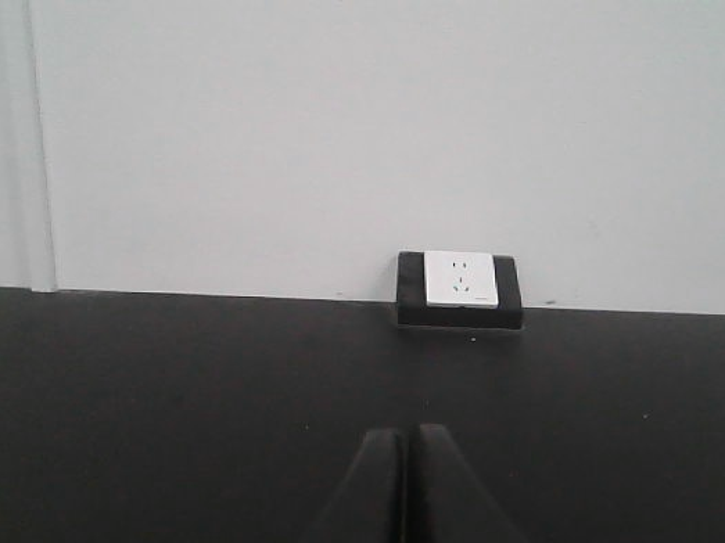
**Is the socket near (462, 280)'s width bigger than 20 cm? (yes/no)**
no

